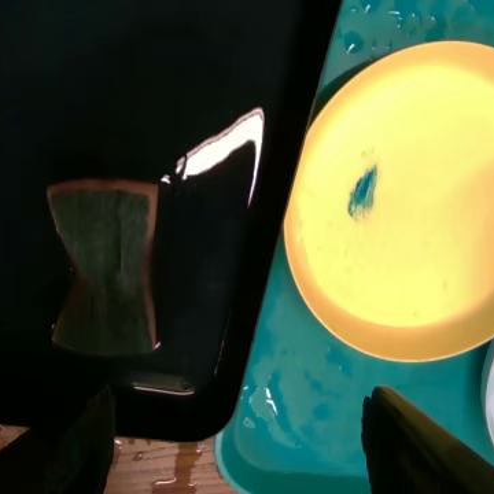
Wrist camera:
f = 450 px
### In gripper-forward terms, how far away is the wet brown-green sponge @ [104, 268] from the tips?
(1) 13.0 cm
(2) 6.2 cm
1

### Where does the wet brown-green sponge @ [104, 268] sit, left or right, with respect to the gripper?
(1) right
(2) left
2

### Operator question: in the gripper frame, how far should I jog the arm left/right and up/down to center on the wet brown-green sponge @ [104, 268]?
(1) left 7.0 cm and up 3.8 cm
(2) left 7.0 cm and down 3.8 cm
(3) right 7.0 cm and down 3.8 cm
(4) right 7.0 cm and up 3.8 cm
2

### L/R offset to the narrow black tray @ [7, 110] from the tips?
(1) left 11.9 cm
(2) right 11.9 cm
1

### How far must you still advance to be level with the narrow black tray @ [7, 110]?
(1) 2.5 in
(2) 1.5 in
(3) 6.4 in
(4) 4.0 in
3

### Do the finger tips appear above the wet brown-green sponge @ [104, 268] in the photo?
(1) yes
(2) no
2

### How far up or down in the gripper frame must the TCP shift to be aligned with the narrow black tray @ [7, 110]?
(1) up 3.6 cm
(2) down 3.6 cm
1

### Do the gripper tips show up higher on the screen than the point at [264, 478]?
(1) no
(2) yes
2

